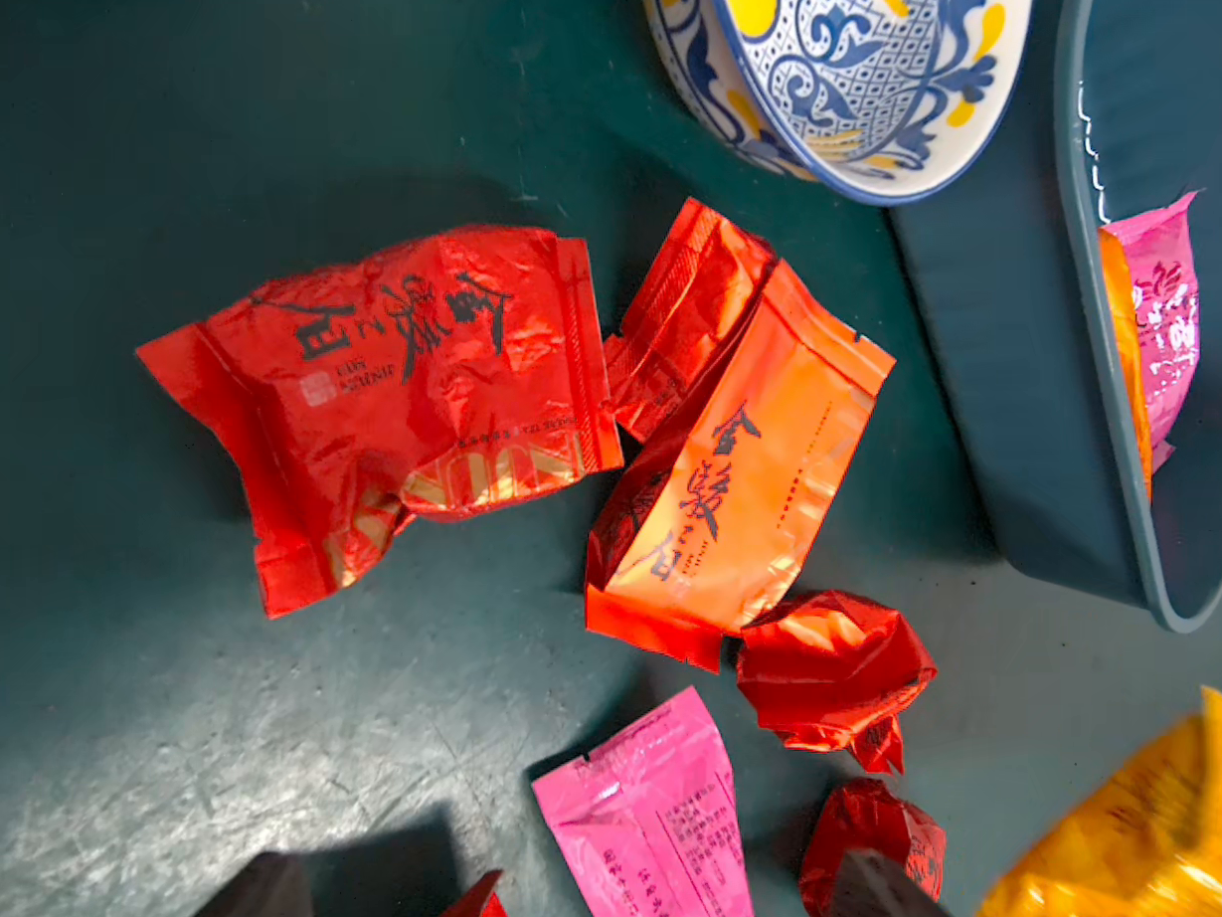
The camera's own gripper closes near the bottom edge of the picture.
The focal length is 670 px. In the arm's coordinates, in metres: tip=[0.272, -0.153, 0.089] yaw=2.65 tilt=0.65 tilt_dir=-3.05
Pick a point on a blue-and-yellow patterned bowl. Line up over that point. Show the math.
Blue-and-yellow patterned bowl: at (837, 50)
Where the gripper would land: (399, 707)
Error right in the picture ≈ 0.128 m
Error up in the picture ≈ 0.164 m
Picture right, in the arm's axes = (cos(yaw), sin(yaw)) = (cos(2.65), sin(2.65)) = (-0.882, 0.472)
Picture up, in the arm's axes = (-sin(yaw), cos(yaw)) = (-0.472, -0.882)
Move = error right * picture right + error up * picture up = 0.128 * (-0.882, 0.472) + 0.164 * (-0.472, -0.882) = (-0.190, -0.084) m
Target = tip + move = (0.272, -0.153) + (-0.190, -0.084) = (0.082, -0.237) m
Length of the move = sqrt((-0.190)^2 + (-0.084)^2) = 0.208 m
Lined up before the move (within 0.02 m)? 0.208 >= 0.02, so no
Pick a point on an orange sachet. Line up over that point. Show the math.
Orange sachet: at (705, 530)
Where the gripper would land: (399, 707)
Error right in the picture ≈ 0.074 m
Error up in the picture ≈ 0.038 m
Picture right, in the arm's axes = (cos(yaw), sin(yaw)) = (cos(2.65), sin(2.65)) = (-0.882, 0.472)
Picture up, in the arm's axes = (-sin(yaw), cos(yaw)) = (-0.472, -0.882)
Move = error right * picture right + error up * picture up = 0.074 * (-0.882, 0.472) + 0.038 * (-0.472, -0.882) = (-0.083, 0.001) m
Target = tip + move = (0.272, -0.153) + (-0.083, 0.001) = (0.189, -0.152) m
Length of the move = sqrt((-0.083)^2 + 0.001^2) = 0.083 m
Lined up before the move (within 0.02 m)? 0.083 >= 0.02, so no
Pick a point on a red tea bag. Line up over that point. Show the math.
Red tea bag: at (400, 390)
Where the gripper would land: (399, 707)
Error right in the picture ≈ -0.006 m
Error up in the picture ≈ 0.070 m
Picture right, in the arm's axes = (cos(yaw), sin(yaw)) = (cos(2.65), sin(2.65)) = (-0.882, 0.472)
Picture up, in the arm's axes = (-sin(yaw), cos(yaw)) = (-0.472, -0.882)
Move = error right * picture right + error up * picture up = -0.006 * (-0.882, 0.472) + 0.070 * (-0.472, -0.882) = (-0.028, -0.065) m
Target = tip + move = (0.272, -0.153) + (-0.028, -0.065) = (0.244, -0.218) m
Length of the move = sqrt((-0.028)^2 + (-0.065)^2) = 0.071 m
Lined up before the move (within 0.02 m)? 0.071 >= 0.02, so no
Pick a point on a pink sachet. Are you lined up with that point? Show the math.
Pink sachet: at (1155, 236)
Where the gripper would land: (399, 707)
Error right in the picture ≈ 0.298 m
Error up in the picture ≈ 0.134 m
Picture right, in the arm's axes = (cos(yaw), sin(yaw)) = (cos(2.65), sin(2.65)) = (-0.882, 0.472)
Picture up, in the arm's axes = (-sin(yaw), cos(yaw)) = (-0.472, -0.882)
Move = error right * picture right + error up * picture up = 0.298 * (-0.882, 0.472) + 0.134 * (-0.472, -0.882) = (-0.326, 0.022) m
Target = tip + move = (0.272, -0.153) + (-0.326, 0.022) = (-0.054, -0.131) m
Length of the move = sqrt((-0.326)^2 + 0.022^2) = 0.327 m
Lined up (within 0.02 m)? 0.327 >= 0.02, so no
